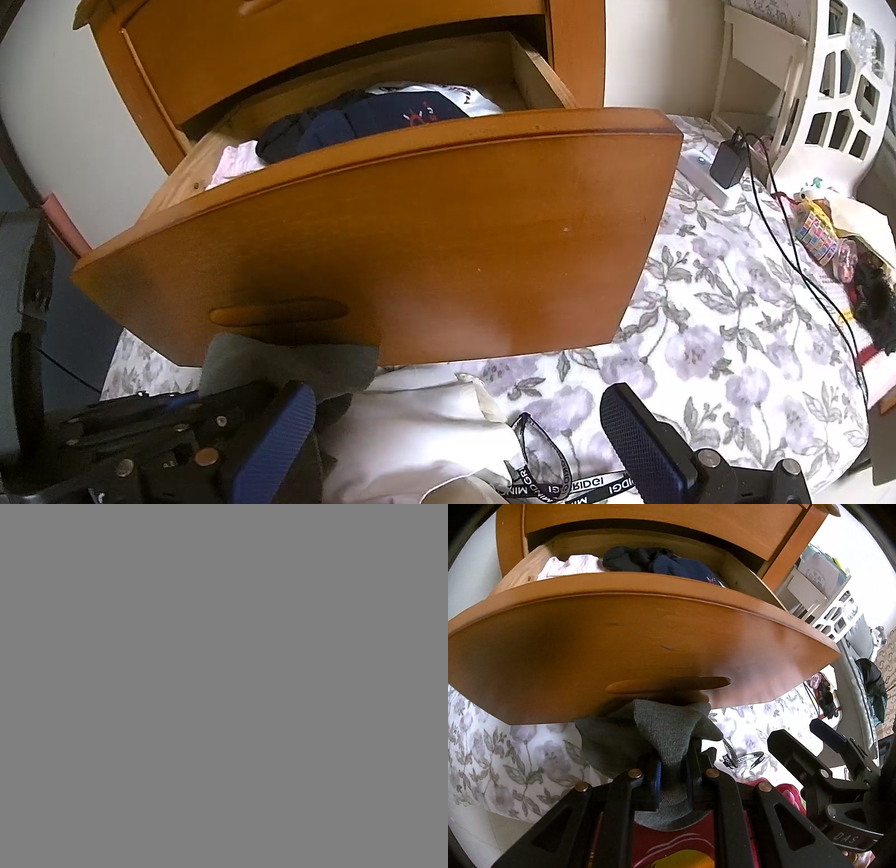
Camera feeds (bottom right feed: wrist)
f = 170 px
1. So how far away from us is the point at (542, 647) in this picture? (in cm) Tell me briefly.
In camera coordinates, the point at (542, 647) has a depth of 6.2 cm.
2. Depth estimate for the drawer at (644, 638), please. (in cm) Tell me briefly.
Relative to the camera, the drawer at (644, 638) sits at a depth of 7.7 cm.
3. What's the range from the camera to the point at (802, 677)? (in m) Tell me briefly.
The camera is separated from the point at (802, 677) by 0.170 m.
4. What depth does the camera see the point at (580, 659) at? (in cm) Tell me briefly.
The point at (580, 659) sits 7.9 cm from the camera.
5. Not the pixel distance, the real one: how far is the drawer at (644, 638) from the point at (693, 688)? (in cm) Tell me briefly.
The estimated distance from the point at (693, 688) to the drawer at (644, 638) is 7.5 cm.
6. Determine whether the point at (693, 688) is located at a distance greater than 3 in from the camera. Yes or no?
Yes
